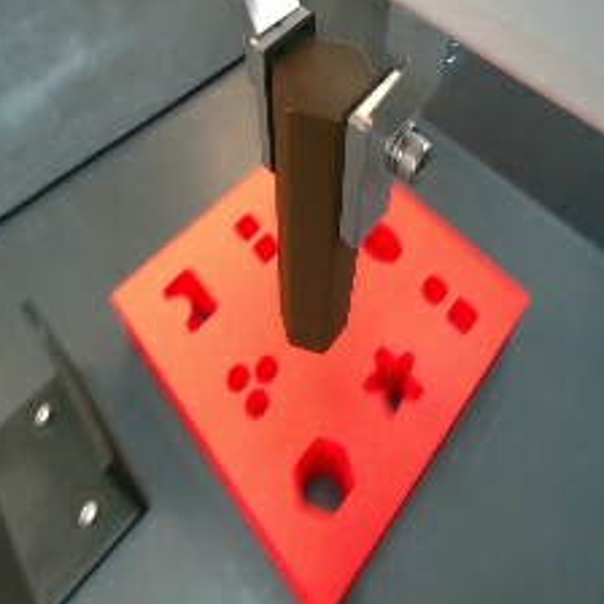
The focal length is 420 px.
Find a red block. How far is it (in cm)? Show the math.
Location: (319, 454)
Endpoints: (172, 241), (428, 461)
Apparent span = √((428 - 172)² + (461 - 241)²) = 338 px
True span ≈ 23.0 cm
Distance = focal length · true span / apparent span = 420 · 23.0 / 338 = 28.6 cm
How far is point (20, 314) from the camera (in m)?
0.377
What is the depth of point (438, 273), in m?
0.331
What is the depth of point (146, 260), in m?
0.404
